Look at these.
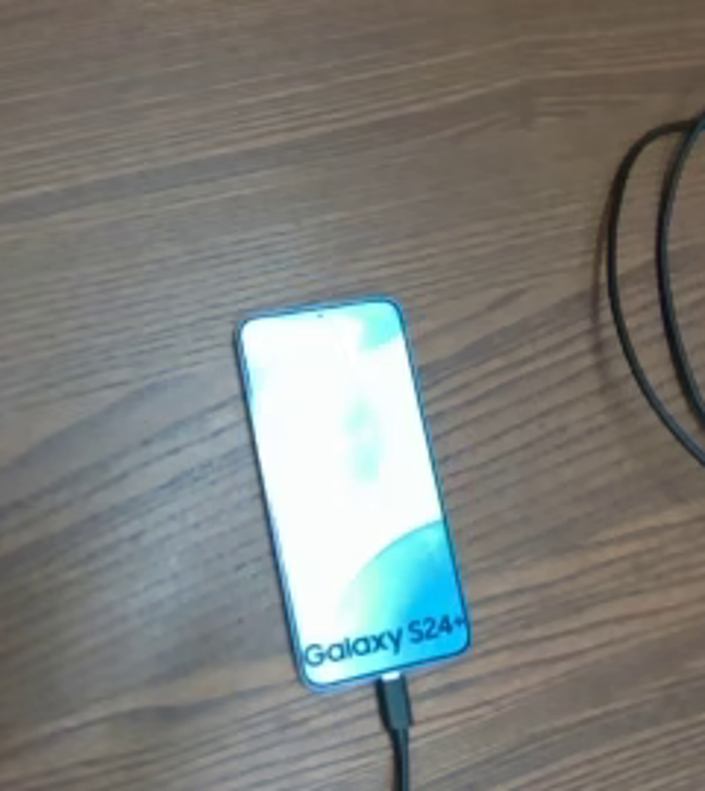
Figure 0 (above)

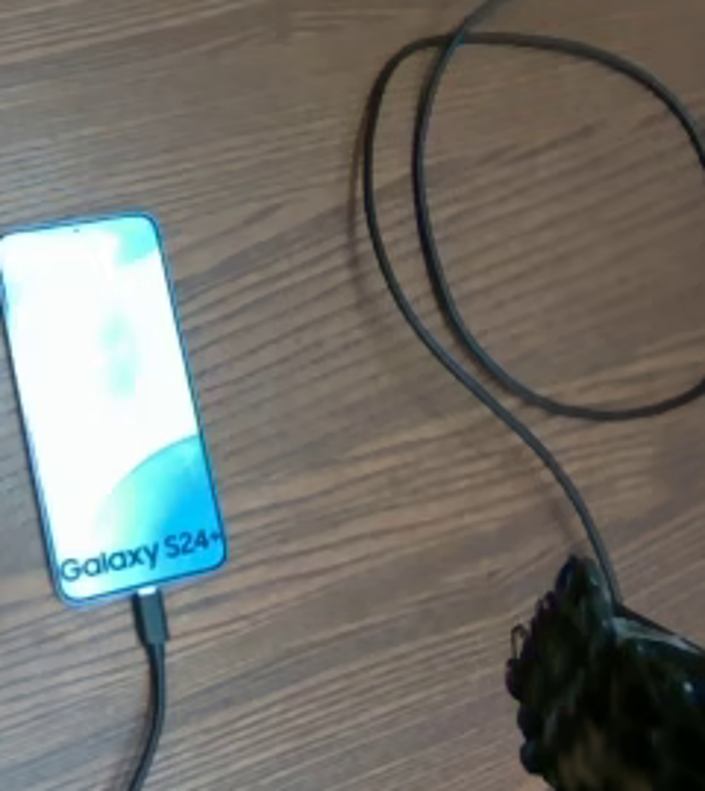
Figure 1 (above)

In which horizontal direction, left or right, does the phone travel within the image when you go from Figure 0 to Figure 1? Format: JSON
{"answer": "left"}
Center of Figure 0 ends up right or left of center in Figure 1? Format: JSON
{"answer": "left"}
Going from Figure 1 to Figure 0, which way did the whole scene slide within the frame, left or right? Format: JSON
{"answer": "right"}
